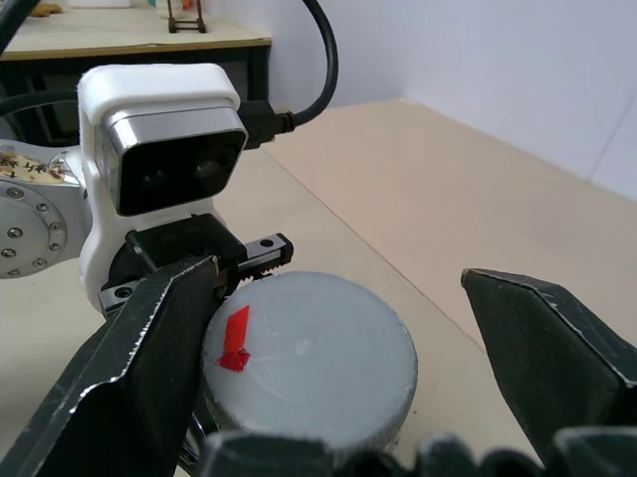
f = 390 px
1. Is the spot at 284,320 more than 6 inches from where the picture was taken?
No.
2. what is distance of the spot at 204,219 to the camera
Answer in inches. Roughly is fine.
7 inches.
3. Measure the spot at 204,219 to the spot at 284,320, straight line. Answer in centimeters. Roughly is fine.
9 centimeters.
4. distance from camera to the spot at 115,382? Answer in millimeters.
56 millimeters.
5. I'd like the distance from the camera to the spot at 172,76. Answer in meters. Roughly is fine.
0.12 meters.
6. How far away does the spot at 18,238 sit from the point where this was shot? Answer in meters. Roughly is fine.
0.18 meters.
